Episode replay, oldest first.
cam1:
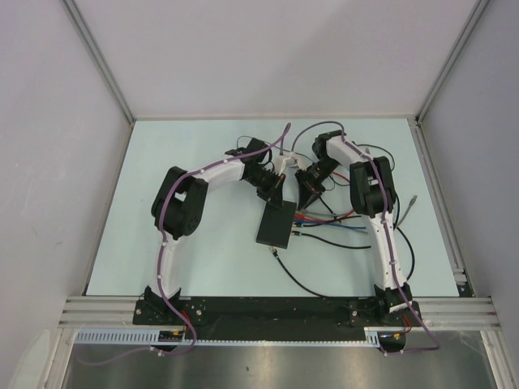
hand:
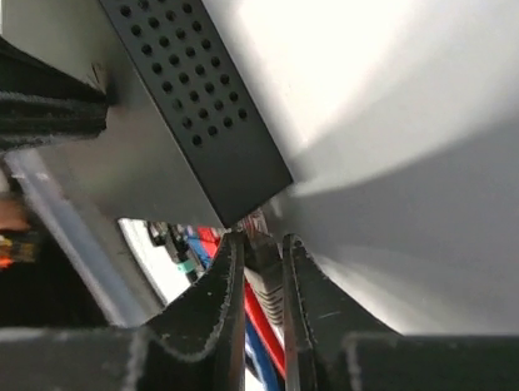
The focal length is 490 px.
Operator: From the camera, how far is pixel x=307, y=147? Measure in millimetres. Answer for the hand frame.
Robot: ~121mm
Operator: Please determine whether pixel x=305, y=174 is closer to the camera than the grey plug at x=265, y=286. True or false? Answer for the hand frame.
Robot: True
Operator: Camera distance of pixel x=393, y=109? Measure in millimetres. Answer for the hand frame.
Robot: ~92mm
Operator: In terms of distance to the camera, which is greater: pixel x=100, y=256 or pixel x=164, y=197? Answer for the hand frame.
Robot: Pixel x=100, y=256
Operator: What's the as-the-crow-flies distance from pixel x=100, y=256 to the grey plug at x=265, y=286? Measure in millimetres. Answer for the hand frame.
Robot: ~458mm
